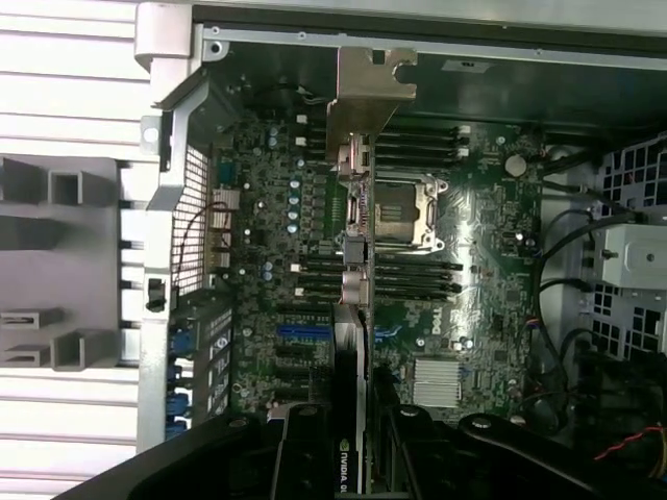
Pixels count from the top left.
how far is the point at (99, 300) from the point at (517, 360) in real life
40.8 cm.
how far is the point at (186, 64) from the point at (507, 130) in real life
29.1 cm.
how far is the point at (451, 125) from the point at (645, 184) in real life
16.9 cm.
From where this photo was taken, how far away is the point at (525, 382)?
39.1 cm.
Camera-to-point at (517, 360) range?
38.5 cm.
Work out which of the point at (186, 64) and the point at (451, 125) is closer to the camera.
The point at (186, 64).
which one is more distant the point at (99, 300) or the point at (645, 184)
The point at (99, 300).
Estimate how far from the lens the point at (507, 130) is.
38.5 cm.
